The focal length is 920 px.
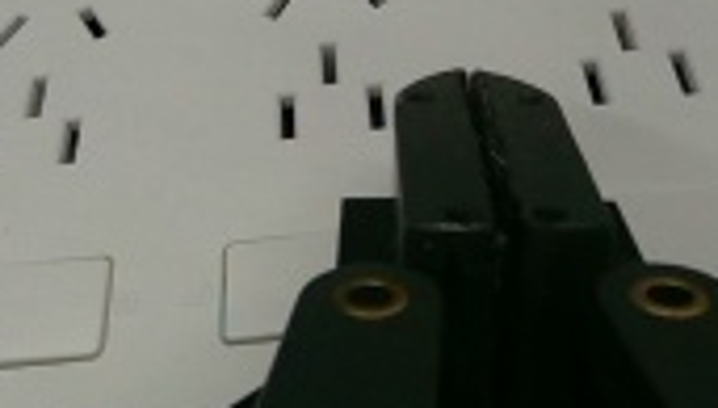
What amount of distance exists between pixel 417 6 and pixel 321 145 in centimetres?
2.9

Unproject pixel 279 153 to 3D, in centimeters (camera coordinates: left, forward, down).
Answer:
(1.1, 12.7, -0.7)

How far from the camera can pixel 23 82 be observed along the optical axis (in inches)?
5.47

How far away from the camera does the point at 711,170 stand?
4.64 inches

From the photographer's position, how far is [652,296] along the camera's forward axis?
7.3 centimetres

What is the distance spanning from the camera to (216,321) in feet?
0.375

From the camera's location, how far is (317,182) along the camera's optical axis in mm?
123

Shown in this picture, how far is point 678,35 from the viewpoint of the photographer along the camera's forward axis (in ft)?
0.429

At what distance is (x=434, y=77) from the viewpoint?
0.407 feet

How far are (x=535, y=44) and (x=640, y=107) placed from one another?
18mm

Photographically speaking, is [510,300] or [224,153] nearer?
[510,300]

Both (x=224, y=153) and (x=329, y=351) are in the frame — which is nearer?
(x=329, y=351)

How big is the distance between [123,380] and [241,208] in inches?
1.02

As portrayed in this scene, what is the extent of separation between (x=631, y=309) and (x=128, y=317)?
67mm

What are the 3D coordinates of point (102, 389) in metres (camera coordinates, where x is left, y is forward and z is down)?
(0.030, 0.111, 0.021)

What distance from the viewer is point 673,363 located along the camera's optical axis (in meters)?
0.065

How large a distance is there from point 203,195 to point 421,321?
6.1 cm

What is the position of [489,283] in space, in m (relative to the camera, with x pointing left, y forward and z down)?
(-0.011, 0.078, 0.007)

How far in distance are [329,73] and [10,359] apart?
5.8 cm

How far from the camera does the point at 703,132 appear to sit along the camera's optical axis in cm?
12.1
